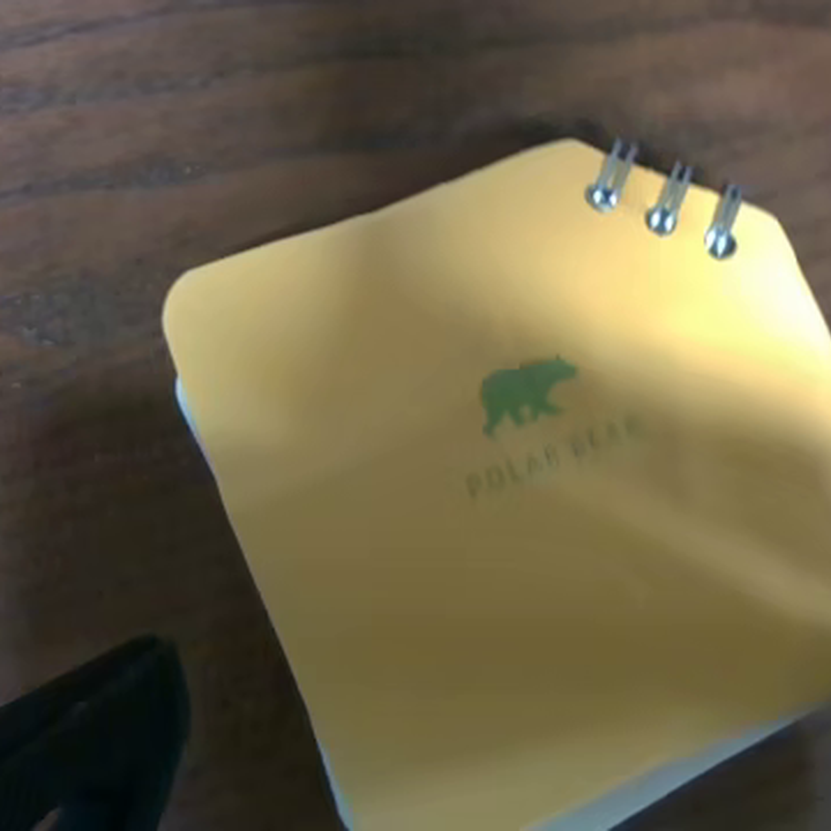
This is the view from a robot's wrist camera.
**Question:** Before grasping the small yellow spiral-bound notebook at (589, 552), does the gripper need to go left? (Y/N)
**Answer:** N

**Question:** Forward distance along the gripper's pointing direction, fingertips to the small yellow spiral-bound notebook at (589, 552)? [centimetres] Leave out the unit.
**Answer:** 1.6

